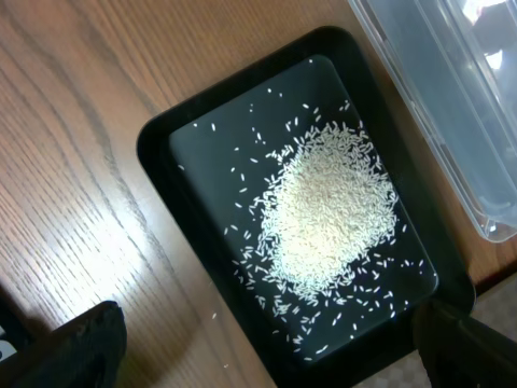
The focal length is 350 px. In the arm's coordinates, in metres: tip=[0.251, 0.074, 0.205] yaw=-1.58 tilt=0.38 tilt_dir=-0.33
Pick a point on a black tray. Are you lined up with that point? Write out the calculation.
Black tray: at (316, 71)
Where the gripper would land: (236, 208)
Error right in the picture ≈ 0.069 m
Error up in the picture ≈ 0.118 m
Picture right, in the arm's axes = (cos(yaw), sin(yaw)) = (cos(-1.58), sin(-1.58)) = (-0.009, -1.000)
Picture up, in the arm's axes = (-sin(yaw), cos(yaw)) = (1.000, -0.009)
Move = error right · picture right + error up · picture up = 0.069 · (-0.009, -1.000) + 0.118 · (1.000, -0.009) = (0.117, -0.070) m
Goal = tip + move = (0.251, 0.074) + (0.117, -0.070) = (0.368, 0.004) m
Distance to move = √(0.117² + (-0.070)²) = 0.136 m
Lined up (within 0.02 m)? 0.136 ≥ 0.02, so no
